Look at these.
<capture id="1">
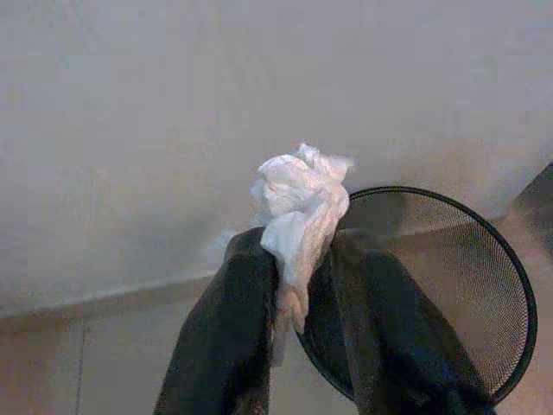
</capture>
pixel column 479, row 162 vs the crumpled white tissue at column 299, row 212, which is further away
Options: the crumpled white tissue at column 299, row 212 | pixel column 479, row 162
pixel column 479, row 162

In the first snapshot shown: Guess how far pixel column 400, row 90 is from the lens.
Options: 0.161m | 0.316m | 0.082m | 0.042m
0.316m

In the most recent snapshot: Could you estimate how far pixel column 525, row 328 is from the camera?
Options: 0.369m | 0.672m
0.369m

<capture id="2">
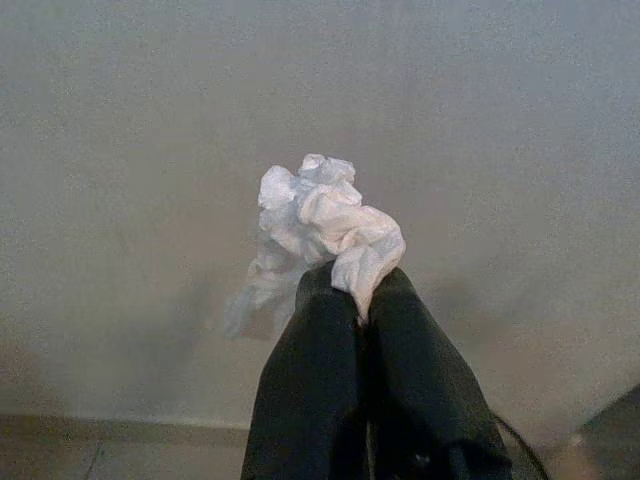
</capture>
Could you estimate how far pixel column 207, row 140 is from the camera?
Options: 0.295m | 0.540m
0.295m

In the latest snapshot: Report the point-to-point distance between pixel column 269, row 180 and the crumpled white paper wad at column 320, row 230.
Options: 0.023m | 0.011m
0.023m

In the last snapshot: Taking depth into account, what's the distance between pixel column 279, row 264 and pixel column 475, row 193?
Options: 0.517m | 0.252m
0.252m

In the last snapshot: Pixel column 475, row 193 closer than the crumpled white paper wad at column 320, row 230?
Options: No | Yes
No

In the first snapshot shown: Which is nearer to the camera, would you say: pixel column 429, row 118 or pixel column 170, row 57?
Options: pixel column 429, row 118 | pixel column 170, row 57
pixel column 170, row 57

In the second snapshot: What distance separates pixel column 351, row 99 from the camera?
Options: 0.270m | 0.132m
0.270m

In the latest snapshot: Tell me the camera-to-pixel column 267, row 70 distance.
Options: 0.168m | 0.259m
0.259m

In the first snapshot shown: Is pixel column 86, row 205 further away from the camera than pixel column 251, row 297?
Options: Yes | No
Yes

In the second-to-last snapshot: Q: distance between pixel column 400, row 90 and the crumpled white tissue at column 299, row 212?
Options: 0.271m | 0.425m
0.271m

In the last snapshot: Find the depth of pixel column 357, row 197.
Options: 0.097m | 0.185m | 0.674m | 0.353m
0.097m

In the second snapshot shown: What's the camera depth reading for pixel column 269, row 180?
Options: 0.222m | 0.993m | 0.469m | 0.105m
0.105m

